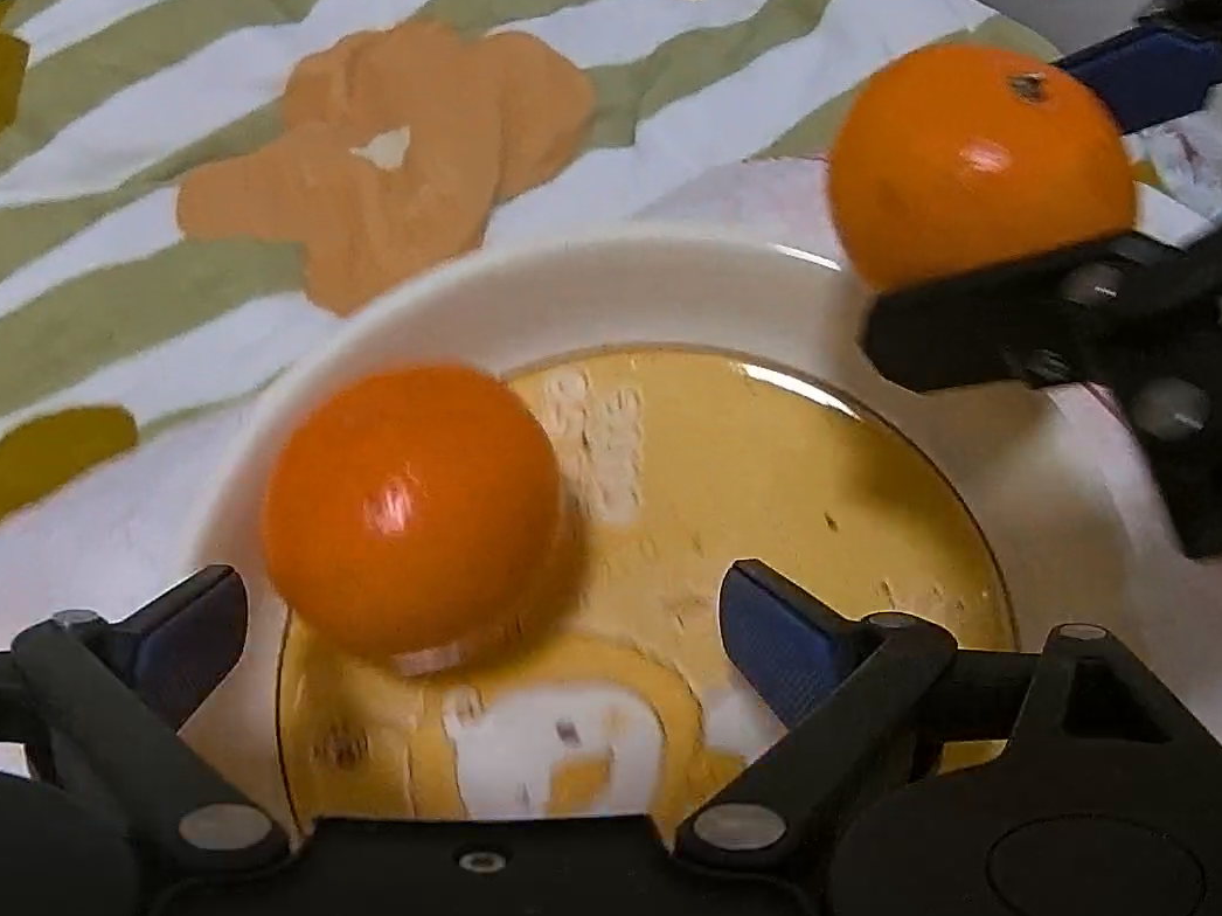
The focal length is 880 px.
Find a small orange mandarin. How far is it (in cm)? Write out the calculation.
Pixel: (415, 498)
Opposite edges: (263, 514), (562, 514)
Size in pixels = 562 - 263 = 299 px
Physical size ≈ 5.7 cm
Distance = focal length · physical size / size in pixels = 880 · 5.7 / 299 = 16.8 cm
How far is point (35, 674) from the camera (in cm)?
8.6
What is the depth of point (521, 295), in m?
0.21
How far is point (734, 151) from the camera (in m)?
0.51
